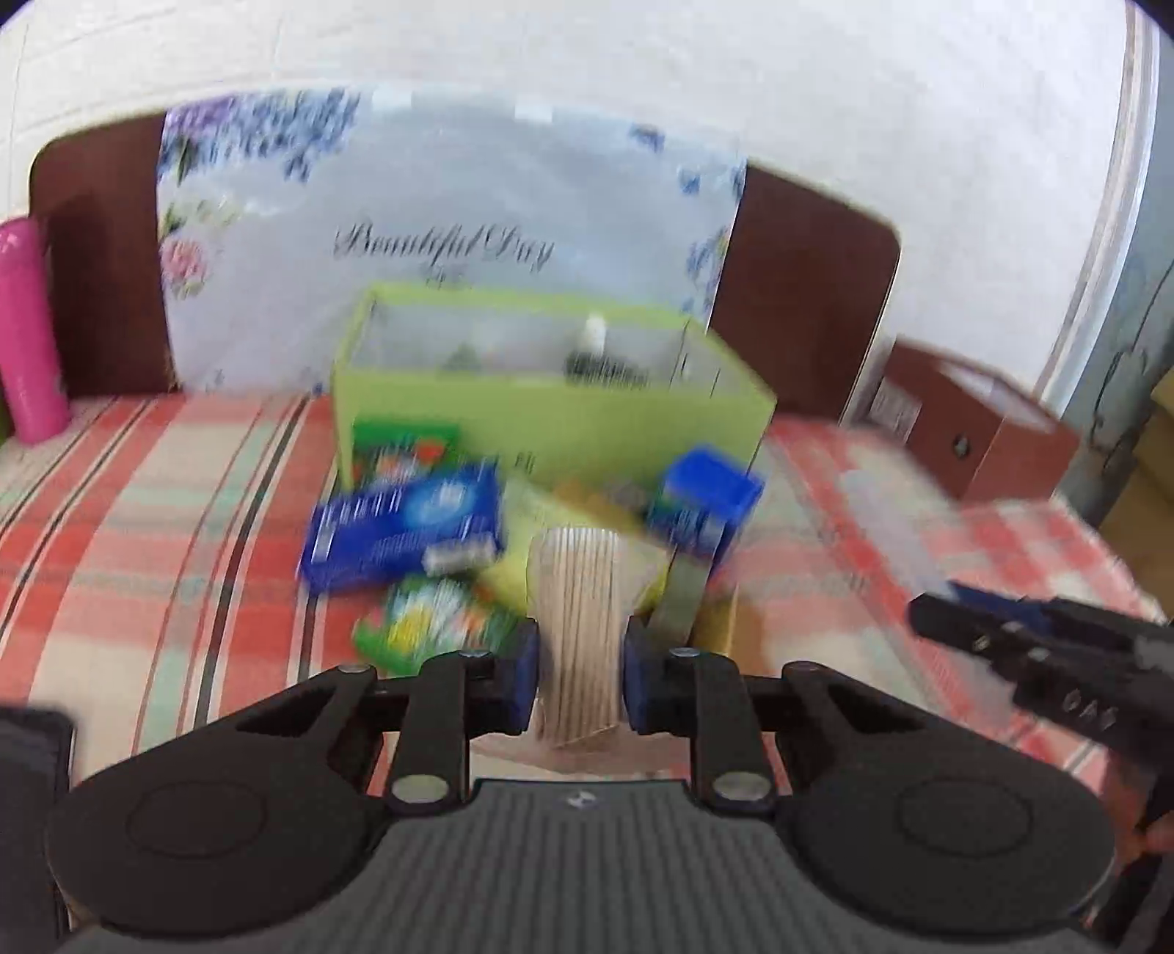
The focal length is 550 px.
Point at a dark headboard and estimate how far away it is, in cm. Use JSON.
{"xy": [808, 273], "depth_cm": 46.4}
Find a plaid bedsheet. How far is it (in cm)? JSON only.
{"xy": [156, 607], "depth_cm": 22.4}
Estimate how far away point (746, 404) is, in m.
0.34
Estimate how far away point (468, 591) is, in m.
0.27
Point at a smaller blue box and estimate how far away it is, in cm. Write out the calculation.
Position in the image: (706, 498)
Edge pixels: (664, 478), (741, 526)
Span in pixels = sqrt((741 - 664)**2 + (526 - 478)**2) = 91 px
Physical span ~ 5.3 cm
Depth = focal length * physical span / span in pixels = 550 * 5.3 / 91 = 32.0 cm
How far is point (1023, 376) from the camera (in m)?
0.66
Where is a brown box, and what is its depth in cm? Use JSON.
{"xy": [968, 425], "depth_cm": 45.6}
